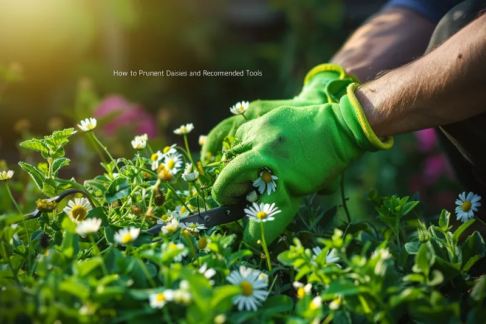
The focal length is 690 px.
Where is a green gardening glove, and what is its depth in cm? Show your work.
Location: (294, 157)
Edge pixels: (220, 203), (363, 113)
Size in pixels = sqrt((363 - 220)^2 + (203 - 113)^2) = 169 px
Real size ≈ 14.8 cm
Depth = focal length * real size / size in pixels = 690 * 14.8 / 169 = 60.4 cm
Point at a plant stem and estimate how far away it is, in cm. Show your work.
Location: (19, 211)
Edge pixels: (5, 180), (30, 244)
Size in pixels = sqrt((30 - 5)^2 + (244 - 180)^2) = 69 px
Real size ≈ 5.4 cm
Depth = focal length * real size / size in pixels = 690 * 5.4 / 69 = 54.0 cm
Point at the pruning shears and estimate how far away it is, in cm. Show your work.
Location: (195, 217)
Edge pixels: (28, 214), (241, 217)
Size in pixels = sqrt((241 - 28)^2 + (217 - 214)^2) = 213 px
Real size ≈ 17.9 cm
Depth = focal length * real size / size in pixels = 690 * 17.9 / 213 = 58.0 cm
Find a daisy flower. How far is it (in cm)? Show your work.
Location: (248, 289)
Edge pixels: (239, 267), (257, 309)
Size in pixels = sqrt((257 - 239)^2 + (309 - 267)^2) = 46 px
Real size ≈ 3.2 cm
Depth = focal length * real size / size in pixels = 690 * 3.2 / 46 = 48.0 cm
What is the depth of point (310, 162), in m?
0.605
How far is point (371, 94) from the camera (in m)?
0.616
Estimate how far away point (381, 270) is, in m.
0.468
